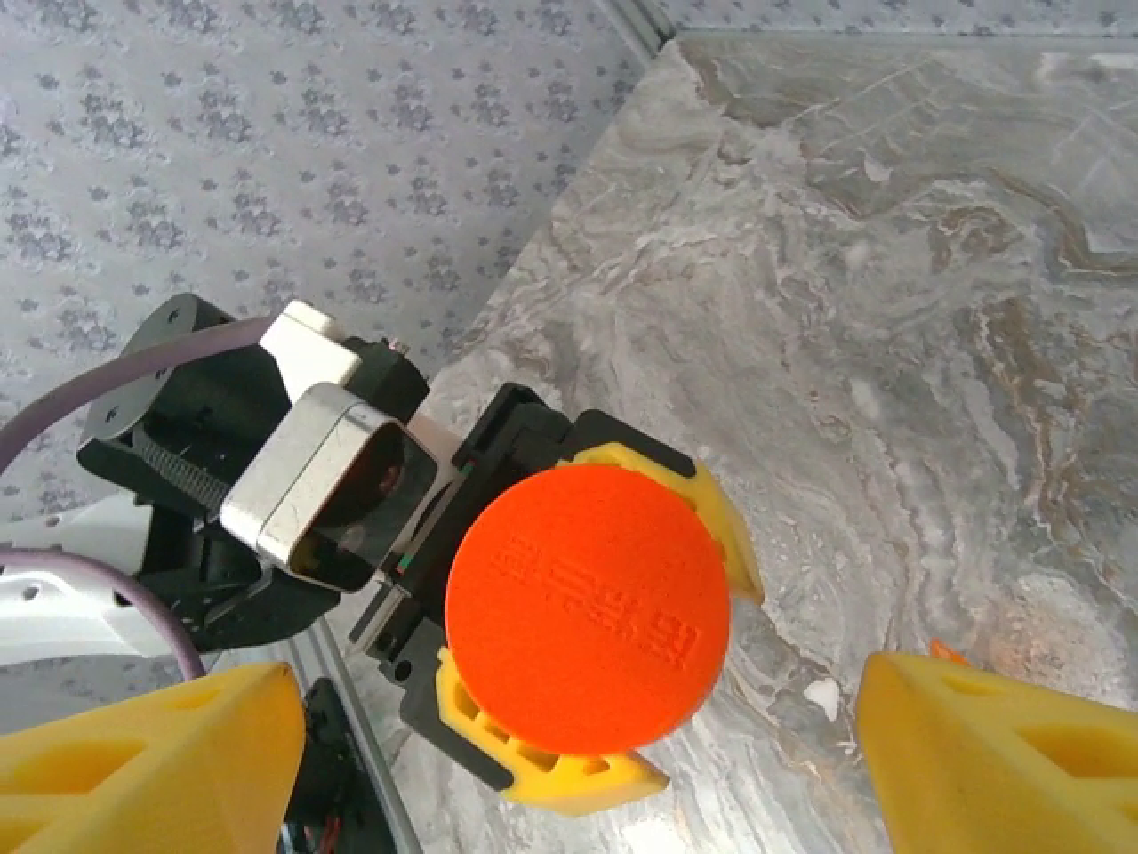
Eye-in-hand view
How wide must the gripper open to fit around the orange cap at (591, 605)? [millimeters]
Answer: Approx. 48 mm
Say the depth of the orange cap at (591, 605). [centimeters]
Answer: Approx. 11.6 cm
